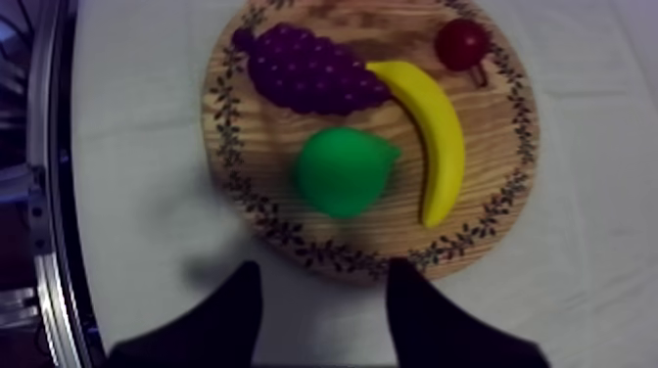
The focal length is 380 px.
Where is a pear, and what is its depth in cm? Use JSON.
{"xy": [346, 160], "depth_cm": 24.5}
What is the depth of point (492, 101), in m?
0.324
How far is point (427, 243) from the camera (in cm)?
29.2
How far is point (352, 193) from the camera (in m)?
0.245
